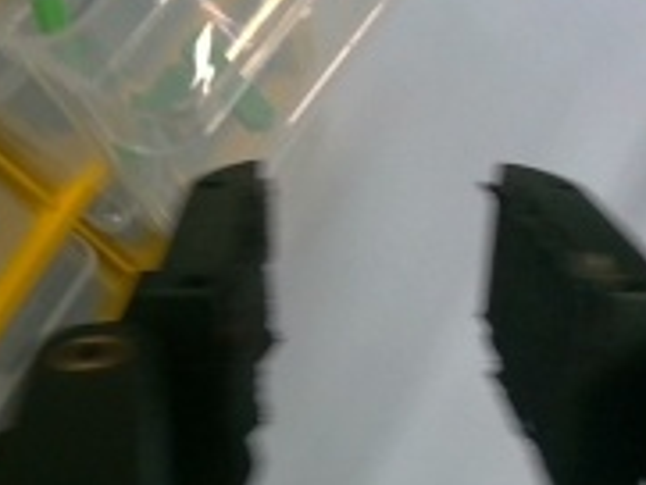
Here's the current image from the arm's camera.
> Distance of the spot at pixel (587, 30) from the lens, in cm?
39.8 centimeters
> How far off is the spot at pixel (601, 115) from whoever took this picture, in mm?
384 millimeters
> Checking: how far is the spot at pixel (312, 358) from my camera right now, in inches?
14.1 inches
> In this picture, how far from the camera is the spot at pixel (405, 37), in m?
0.403 meters
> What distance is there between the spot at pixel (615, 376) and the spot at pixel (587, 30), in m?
0.361 meters
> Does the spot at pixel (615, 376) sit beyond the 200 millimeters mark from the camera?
no
